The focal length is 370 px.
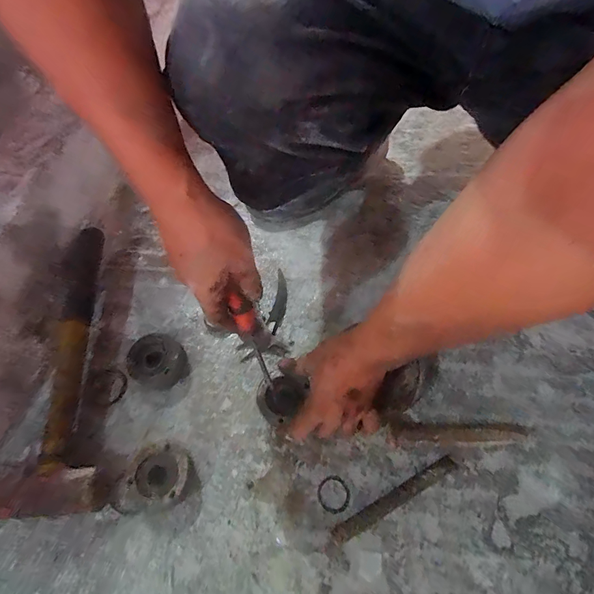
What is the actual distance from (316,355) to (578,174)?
28.6 centimetres

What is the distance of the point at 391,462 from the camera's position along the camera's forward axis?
1.373 feet

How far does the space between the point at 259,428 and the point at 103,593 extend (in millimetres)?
215

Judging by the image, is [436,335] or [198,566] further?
[198,566]

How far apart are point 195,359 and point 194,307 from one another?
3.04 inches

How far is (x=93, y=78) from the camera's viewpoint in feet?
0.759

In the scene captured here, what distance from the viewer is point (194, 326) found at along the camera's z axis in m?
0.515

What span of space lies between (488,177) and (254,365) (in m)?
0.357

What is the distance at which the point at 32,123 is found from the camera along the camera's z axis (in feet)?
1.768

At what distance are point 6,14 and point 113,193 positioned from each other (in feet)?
1.332

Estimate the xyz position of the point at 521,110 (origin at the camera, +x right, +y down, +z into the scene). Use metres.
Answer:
(0.178, -0.148, 0.295)

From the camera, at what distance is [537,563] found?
1.187 feet

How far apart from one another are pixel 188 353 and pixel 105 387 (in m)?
0.110

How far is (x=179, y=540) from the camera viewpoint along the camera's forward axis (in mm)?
390

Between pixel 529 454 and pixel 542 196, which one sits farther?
pixel 529 454

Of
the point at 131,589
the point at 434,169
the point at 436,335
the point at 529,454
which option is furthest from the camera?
the point at 434,169

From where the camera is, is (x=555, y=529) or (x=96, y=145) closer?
(x=555, y=529)

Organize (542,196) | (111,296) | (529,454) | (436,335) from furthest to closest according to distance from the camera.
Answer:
(111,296) → (529,454) → (436,335) → (542,196)

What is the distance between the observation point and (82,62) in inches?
8.89

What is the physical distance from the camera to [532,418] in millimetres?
431

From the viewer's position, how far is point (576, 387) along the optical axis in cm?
44.9

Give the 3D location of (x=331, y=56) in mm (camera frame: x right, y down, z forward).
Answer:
(23, -159, 246)

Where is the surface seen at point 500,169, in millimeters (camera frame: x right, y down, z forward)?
(110, -69, 201)
